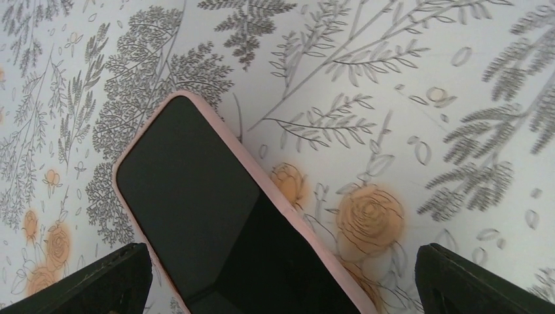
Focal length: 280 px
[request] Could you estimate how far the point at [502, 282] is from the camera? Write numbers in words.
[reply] Six centimetres.
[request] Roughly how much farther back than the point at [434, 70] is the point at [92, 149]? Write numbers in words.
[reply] Eight centimetres.
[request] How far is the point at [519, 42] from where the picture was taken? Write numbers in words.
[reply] Ten centimetres.
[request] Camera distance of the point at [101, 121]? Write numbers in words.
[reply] Nineteen centimetres.
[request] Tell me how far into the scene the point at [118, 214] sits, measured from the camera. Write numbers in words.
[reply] Eighteen centimetres.
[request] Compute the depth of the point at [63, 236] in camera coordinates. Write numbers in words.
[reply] Twenty centimetres.
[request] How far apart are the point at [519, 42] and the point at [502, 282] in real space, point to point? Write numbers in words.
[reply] Nine centimetres.
